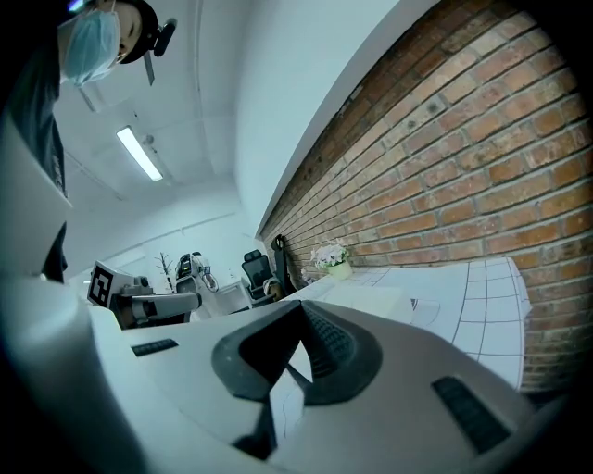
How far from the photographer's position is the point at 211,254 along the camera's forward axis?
2708mm

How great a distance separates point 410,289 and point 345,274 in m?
0.325

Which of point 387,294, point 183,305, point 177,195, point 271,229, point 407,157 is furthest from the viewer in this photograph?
point 177,195

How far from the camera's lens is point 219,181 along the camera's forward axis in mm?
3041

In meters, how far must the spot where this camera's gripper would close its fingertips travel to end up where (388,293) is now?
0.259

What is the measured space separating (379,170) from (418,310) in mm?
467

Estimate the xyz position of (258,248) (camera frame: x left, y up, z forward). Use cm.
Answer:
(88.9, -32.3, 306.5)

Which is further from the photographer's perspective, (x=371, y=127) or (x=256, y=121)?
(x=256, y=121)

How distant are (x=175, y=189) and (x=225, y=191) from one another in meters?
1.275

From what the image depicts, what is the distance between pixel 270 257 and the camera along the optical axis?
9.304ft

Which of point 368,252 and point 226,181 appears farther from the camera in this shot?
point 226,181

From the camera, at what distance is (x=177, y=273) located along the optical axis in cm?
156.7

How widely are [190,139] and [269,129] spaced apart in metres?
2.054

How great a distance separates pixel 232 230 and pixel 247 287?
4.286ft

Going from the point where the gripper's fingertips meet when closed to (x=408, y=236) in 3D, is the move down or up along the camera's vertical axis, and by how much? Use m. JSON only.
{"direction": "up", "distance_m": 0.045}

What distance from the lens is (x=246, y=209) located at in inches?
108.71

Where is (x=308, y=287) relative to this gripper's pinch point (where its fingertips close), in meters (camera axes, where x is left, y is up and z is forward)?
(-0.060, -0.245, 0.646)

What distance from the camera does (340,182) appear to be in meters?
0.645

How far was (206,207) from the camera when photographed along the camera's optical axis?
2.834 meters

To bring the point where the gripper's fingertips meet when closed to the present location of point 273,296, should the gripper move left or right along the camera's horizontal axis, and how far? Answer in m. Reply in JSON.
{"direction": "left", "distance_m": 0.235}

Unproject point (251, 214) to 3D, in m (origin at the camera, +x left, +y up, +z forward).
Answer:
(0.798, 0.338, 2.296)

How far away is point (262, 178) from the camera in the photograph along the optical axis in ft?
3.995

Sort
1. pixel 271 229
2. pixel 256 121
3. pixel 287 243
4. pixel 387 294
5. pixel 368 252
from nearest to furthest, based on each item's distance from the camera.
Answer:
pixel 387 294 → pixel 368 252 → pixel 256 121 → pixel 287 243 → pixel 271 229

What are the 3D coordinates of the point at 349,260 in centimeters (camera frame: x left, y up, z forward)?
(-28.9, -15.0, 75.9)

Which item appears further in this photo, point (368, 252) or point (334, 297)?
point (368, 252)

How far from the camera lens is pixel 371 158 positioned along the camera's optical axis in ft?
1.523

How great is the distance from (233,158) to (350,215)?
9.672 ft
